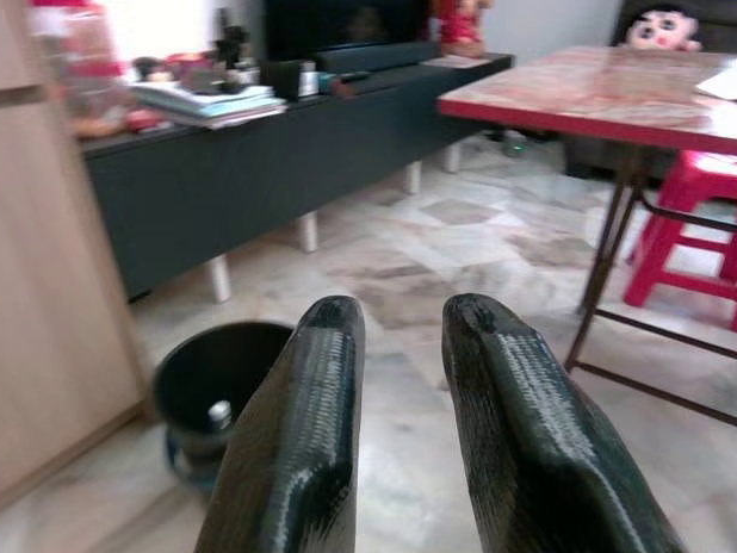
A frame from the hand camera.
* **the point at [220, 99] depth (from camera):** 1.087 m.
* **viewer distance to the light wooden cabinet near [43, 277]:** 0.812 m.
* **the point at [67, 298] distance from viewpoint:** 0.853 m.
* **depth at the point at [30, 514]:** 0.949 m.
